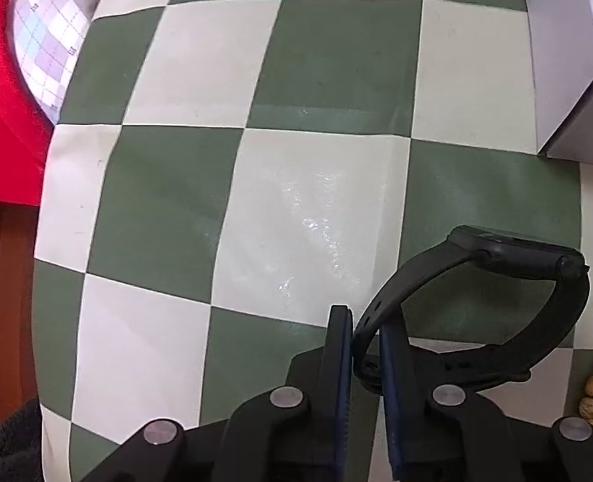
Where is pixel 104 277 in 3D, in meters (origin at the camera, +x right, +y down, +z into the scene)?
(-0.098, 0.019, 0.191)

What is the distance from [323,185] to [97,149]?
13.2cm

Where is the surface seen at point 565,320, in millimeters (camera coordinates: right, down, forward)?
(89, 29, 115)

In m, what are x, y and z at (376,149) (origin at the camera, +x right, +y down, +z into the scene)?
(0.033, -0.039, 0.167)

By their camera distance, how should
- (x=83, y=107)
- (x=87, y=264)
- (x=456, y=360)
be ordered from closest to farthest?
(x=456, y=360), (x=87, y=264), (x=83, y=107)

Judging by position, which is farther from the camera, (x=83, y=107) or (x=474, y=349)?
(x=83, y=107)

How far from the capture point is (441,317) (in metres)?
0.15

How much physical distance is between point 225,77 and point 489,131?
129 mm

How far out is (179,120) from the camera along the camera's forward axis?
195 millimetres

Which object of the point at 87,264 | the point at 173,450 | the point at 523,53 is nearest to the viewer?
the point at 173,450

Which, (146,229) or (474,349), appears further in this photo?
(146,229)

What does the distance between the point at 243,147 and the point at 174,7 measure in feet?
0.38

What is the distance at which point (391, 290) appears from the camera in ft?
0.39

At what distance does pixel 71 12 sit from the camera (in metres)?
0.25

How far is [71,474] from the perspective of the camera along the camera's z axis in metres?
0.18

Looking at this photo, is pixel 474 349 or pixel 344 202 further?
pixel 344 202

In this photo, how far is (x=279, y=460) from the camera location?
0.07m

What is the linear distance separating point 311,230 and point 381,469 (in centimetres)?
10.3

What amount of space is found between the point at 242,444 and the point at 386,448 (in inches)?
3.92

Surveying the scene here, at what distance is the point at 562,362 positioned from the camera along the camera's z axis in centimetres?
13.4

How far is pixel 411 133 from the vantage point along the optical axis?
0.17m

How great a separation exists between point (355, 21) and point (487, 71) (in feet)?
0.23

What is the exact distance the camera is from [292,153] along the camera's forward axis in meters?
0.18
